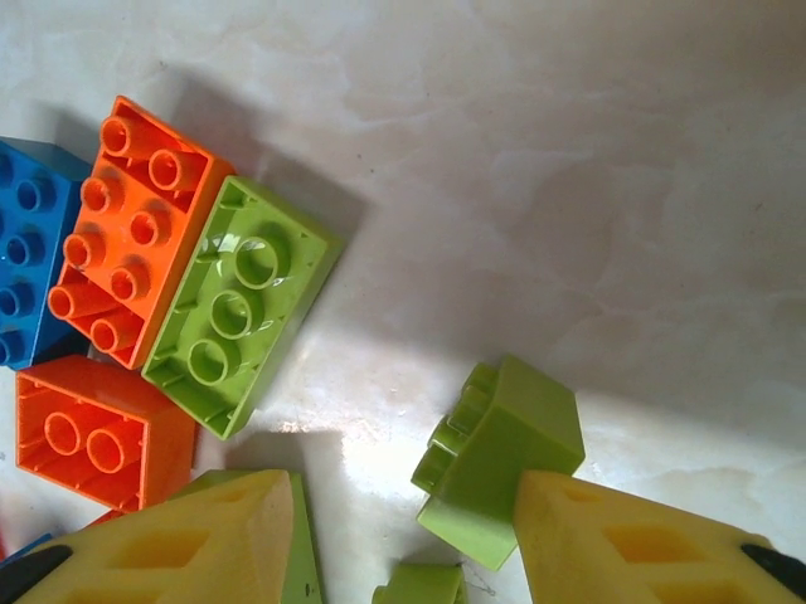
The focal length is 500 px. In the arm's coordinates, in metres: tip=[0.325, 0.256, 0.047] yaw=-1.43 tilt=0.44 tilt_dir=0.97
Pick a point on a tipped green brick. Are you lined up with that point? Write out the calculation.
Tipped green brick: at (498, 459)
Going straight down, the gripper lands at: (426, 462)
Error right in the image ~ 0.016 m
Error up in the image ~ 0.005 m
Image right, in the arm's axes = (cos(yaw), sin(yaw)) = (cos(-1.43), sin(-1.43)) = (0.140, -0.990)
Image up, in the arm's axes = (-sin(yaw), cos(yaw)) = (0.990, 0.140)
Move = error right * image right + error up * image up = 0.016 * (0.140, -0.990) + 0.005 * (0.990, 0.140) = (0.007, -0.015) m
Goal = tip + move = (0.325, 0.256) + (0.007, -0.015) = (0.332, 0.241) m
Length of the move = sqrt(0.007**2 + (-0.015)**2) = 0.017 m
Lined up (within 0.02 m)? 0.017 < 0.02, so yes
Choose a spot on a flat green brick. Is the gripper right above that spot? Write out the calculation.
Flat green brick: at (241, 303)
Going straight down, the gripper lands at: (426, 462)
Error right in the image ~ -0.055 m
Error up in the image ~ 0.029 m
Image right, in the arm's axes = (cos(yaw), sin(yaw)) = (cos(-1.43), sin(-1.43)) = (0.140, -0.990)
Image up, in the arm's axes = (-sin(yaw), cos(yaw)) = (0.990, 0.140)
Move = error right * image right + error up * image up = -0.055 * (0.140, -0.990) + 0.029 * (0.990, 0.140) = (0.021, 0.059) m
Goal = tip + move = (0.325, 0.256) + (0.021, 0.059) = (0.346, 0.315) m
Length of the move = sqrt(0.021**2 + 0.059**2) = 0.063 m
Lined up (within 0.02 m)? 0.063 >= 0.02, so no
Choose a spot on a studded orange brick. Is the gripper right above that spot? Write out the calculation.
Studded orange brick: at (132, 246)
Going straight down, the gripper lands at: (426, 462)
Error right in the image ~ -0.079 m
Error up in the image ~ 0.044 m
Image right, in the arm's axes = (cos(yaw), sin(yaw)) = (cos(-1.43), sin(-1.43)) = (0.140, -0.990)
Image up, in the arm's axes = (-sin(yaw), cos(yaw)) = (0.990, 0.140)
Move = error right * image right + error up * image up = -0.079 * (0.140, -0.990) + 0.044 * (0.990, 0.140) = (0.032, 0.084) m
Goal = tip + move = (0.325, 0.256) + (0.032, 0.084) = (0.357, 0.340) m
Length of the move = sqrt(0.032**2 + 0.084**2) = 0.090 m
Lined up (within 0.02 m)? 0.090 >= 0.02, so no
